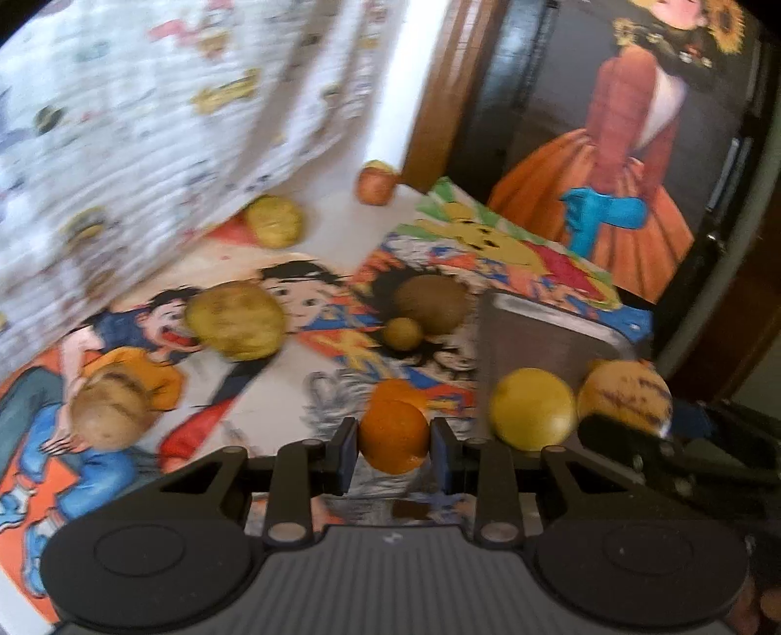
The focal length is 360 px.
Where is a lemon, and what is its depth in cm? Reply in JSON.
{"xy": [532, 406], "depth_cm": 21.4}
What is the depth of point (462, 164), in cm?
77.9
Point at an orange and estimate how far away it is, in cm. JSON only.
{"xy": [391, 389], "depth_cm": 21.4}
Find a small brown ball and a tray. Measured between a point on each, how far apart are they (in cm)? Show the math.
Small brown ball: at (402, 333), depth ~ 27.5 cm
Tray: at (522, 331), depth ~ 35.7 cm
Gap in the image plane ~ 12.5 cm
Depth gap = 35.7 - 27.5 = 8.2 cm
Straight-line distance = sqrt(gap in the image plane**2 + depth gap**2) = sqrt(12.5**2 + 8.2**2) = 14.9 cm
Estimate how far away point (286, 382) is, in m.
0.223
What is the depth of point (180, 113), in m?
0.175
